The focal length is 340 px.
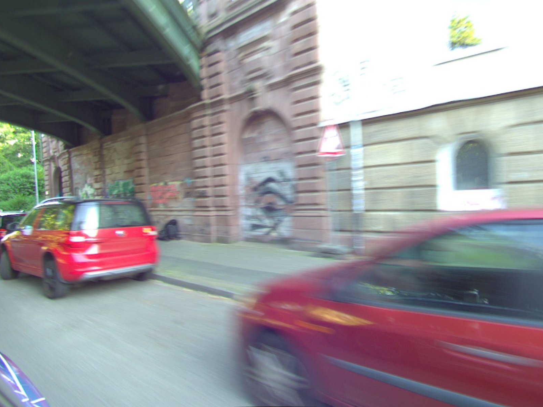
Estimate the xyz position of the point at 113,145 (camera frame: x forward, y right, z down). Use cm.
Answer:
(1543, -709, -254)

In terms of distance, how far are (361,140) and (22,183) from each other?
3329 centimetres

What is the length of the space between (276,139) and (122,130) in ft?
33.4

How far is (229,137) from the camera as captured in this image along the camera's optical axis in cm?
1024

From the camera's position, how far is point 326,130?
7.94 metres

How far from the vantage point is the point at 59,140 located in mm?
18748

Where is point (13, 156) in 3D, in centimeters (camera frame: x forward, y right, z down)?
(4374, -3274, -586)

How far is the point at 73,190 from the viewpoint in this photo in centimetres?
1914

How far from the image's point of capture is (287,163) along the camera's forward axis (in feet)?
30.4

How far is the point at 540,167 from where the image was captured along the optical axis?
542 cm

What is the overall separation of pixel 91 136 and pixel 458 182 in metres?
18.9

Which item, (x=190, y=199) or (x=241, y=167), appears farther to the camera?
(x=190, y=199)

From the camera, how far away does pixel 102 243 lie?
5.59 m

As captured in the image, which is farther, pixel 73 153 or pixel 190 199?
pixel 73 153

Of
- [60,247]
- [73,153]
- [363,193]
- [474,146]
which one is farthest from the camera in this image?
[73,153]

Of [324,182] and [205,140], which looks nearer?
[324,182]

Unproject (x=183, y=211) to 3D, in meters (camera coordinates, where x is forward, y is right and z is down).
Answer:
(11.85, -3.05, 0.26)

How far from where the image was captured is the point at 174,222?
11.7m

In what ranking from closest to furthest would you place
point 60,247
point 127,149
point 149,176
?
point 60,247 → point 149,176 → point 127,149

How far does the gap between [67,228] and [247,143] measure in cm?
585

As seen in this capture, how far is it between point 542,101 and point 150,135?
11988 mm

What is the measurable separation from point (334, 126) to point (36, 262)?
242 inches

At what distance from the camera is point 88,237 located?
5.49 metres
